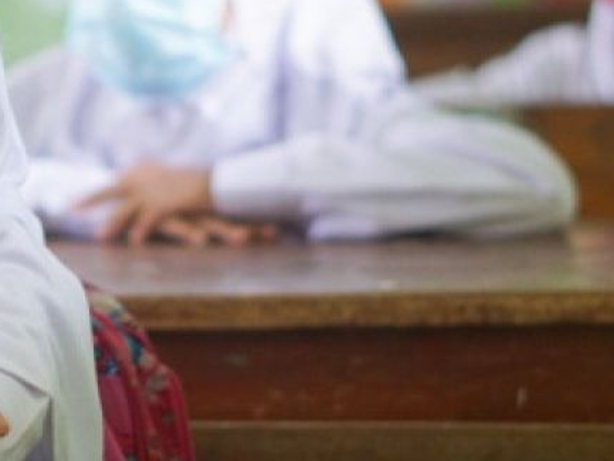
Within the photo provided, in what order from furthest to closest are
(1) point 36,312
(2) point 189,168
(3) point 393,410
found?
(2) point 189,168, (3) point 393,410, (1) point 36,312

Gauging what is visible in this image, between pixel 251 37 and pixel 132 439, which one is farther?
pixel 251 37

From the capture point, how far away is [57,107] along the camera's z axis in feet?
9.86

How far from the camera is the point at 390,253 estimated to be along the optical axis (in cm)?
255

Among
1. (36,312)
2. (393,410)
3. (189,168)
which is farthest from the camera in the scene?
(189,168)

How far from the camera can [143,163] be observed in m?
2.83

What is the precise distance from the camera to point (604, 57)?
4770mm

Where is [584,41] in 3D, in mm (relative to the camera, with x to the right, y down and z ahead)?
(627, -428, 4896)

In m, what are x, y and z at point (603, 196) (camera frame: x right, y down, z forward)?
(0.48, -0.06, 3.53)

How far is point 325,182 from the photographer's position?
2.74 meters

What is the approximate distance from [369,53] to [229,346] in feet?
3.32

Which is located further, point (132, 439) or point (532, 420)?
point (532, 420)

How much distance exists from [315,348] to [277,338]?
4 cm

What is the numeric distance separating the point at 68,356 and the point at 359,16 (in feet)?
5.20

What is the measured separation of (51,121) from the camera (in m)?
2.99

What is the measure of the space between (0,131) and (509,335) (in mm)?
632

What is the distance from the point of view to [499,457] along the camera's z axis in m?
2.06

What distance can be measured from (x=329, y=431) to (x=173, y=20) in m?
0.88

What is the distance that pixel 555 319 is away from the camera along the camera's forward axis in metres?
2.07

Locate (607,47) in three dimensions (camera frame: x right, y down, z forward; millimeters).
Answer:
(660, -404, 4770)

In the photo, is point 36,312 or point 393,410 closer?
point 36,312

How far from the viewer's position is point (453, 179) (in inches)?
108

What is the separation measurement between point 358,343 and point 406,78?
3184 millimetres
